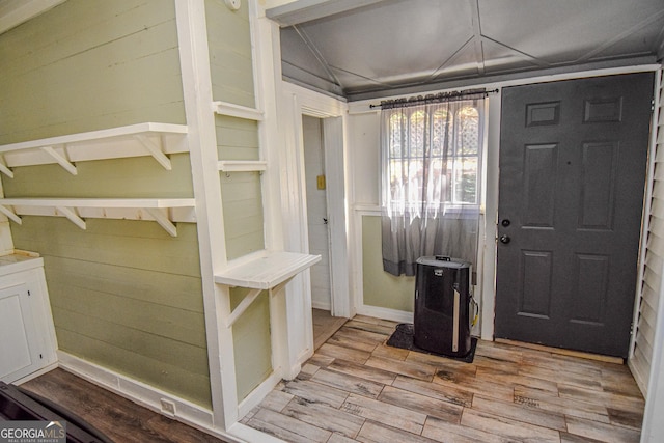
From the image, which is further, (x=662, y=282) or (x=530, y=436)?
(x=530, y=436)

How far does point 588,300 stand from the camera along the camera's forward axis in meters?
2.46

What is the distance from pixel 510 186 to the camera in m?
2.56

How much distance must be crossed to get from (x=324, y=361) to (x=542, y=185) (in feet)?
6.65

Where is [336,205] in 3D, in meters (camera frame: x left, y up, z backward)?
(-0.04, 0.14, -3.11)

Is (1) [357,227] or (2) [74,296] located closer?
(2) [74,296]

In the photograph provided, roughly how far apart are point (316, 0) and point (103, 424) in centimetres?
256

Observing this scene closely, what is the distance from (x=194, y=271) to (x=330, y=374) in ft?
4.03

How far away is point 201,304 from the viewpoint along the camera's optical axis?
1.82 m

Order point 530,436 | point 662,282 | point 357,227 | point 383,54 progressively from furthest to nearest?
point 357,227 → point 383,54 → point 530,436 → point 662,282

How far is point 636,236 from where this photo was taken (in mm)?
2299

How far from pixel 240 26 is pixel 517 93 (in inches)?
75.0

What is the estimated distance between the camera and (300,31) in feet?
7.36

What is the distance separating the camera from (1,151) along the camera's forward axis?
2061 mm

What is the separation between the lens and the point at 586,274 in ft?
8.03

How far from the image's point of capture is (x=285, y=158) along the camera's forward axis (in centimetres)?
231

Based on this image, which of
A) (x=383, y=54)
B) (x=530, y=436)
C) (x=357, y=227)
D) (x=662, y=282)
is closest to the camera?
(x=662, y=282)

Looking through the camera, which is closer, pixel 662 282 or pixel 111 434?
pixel 662 282

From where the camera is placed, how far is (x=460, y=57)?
7.62 feet

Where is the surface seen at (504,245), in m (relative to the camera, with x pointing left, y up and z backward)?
(-1.31, -0.18, -2.64)

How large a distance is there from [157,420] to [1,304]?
1331mm

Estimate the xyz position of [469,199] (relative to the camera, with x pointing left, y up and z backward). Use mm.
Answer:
(-1062, 168, -2686)

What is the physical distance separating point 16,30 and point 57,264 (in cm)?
154
